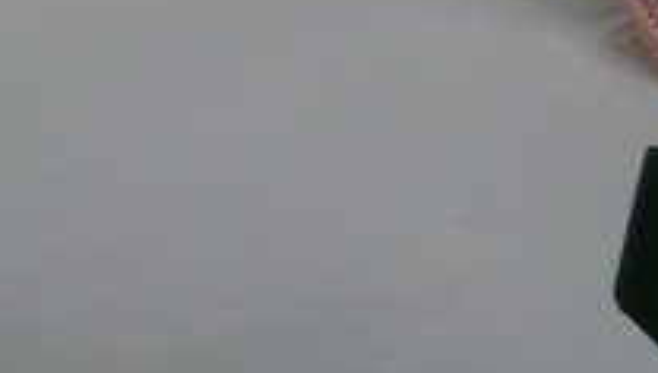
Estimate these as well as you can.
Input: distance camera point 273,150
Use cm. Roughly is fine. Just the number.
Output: 22
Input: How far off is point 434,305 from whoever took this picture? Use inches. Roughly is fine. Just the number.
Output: 7
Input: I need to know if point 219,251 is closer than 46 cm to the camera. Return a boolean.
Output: true
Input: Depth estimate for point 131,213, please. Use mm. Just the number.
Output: 191
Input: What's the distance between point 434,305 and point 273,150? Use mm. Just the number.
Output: 73
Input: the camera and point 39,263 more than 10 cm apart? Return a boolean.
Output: true
